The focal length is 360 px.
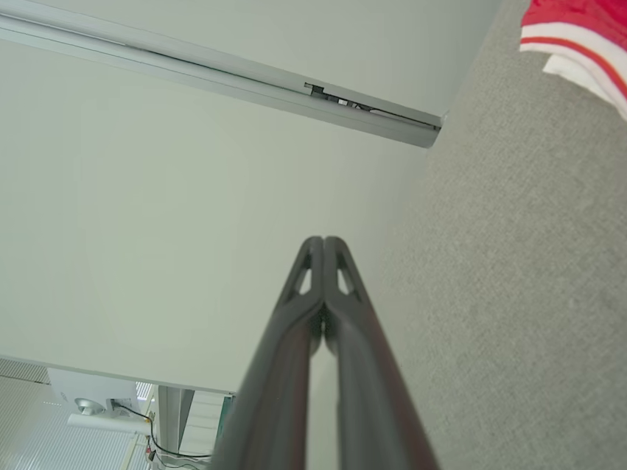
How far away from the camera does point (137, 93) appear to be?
671 mm

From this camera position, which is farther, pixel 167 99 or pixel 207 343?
pixel 207 343

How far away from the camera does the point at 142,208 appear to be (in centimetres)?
80.6

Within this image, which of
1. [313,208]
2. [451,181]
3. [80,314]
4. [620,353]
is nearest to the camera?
[620,353]

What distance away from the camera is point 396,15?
22.58 inches

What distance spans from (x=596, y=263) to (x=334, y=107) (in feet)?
1.880

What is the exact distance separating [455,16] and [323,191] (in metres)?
0.390

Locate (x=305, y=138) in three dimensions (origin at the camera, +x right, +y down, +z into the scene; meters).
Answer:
(-0.016, -0.188, 0.703)

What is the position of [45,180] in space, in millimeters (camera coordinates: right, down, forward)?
(-572, -116, 779)

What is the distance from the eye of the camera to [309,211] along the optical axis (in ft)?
2.595

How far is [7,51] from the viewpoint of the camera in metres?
0.634

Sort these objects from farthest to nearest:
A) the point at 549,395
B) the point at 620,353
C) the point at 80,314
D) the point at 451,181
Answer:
the point at 80,314
the point at 451,181
the point at 549,395
the point at 620,353

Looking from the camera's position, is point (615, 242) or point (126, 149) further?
point (126, 149)

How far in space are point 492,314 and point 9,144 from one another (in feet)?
3.024

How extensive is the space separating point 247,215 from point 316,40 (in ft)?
1.247

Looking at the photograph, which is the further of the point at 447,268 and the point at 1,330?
the point at 1,330

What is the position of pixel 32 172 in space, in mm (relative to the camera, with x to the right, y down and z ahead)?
(-593, -133, 769)

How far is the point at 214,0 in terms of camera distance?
58.0cm

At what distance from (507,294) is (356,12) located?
54.2cm

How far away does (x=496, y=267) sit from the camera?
8.86 inches

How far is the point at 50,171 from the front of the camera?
767mm

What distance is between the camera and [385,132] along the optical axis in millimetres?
685

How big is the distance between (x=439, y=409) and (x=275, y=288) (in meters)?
0.692
